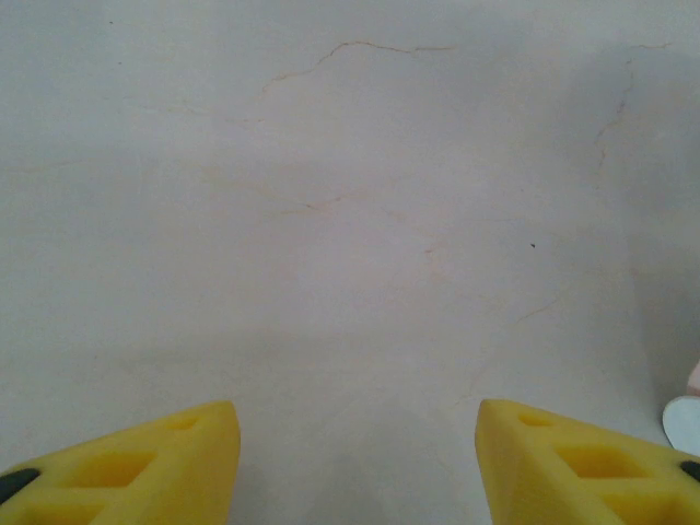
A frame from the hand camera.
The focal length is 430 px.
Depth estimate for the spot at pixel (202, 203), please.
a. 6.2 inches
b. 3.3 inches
a
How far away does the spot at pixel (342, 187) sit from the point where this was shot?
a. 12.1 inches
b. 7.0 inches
b
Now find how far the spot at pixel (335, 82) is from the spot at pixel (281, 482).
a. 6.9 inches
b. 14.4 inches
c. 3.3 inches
a
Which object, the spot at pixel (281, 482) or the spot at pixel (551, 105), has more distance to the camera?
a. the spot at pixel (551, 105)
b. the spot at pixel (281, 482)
a
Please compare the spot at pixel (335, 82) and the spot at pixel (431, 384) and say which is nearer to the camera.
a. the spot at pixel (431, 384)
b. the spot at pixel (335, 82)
a
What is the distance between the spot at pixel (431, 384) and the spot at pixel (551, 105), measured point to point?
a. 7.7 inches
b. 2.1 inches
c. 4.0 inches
a
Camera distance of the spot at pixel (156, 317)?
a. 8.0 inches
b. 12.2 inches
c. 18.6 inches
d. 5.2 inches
d
